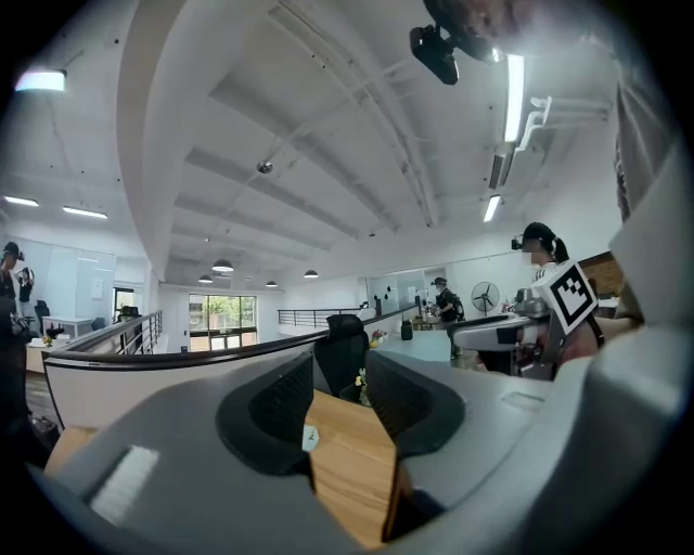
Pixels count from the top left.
What's the depth to the point at [440, 180]? Report lengths in feet. Just the number.
9.3

closer to camera: the point at [436, 175] or the point at [482, 208]?
point at [436, 175]

Camera distance of the point at [361, 145]? Report lengths in feet. Just the number.
7.5

Would you say the point at [318, 134] is behind the point at [284, 332], depth-wise, from the camera's view? Answer yes or no.
no

Give me the range from the camera to the point at [365, 255]. Report lengths in feet. Just the number.
19.8

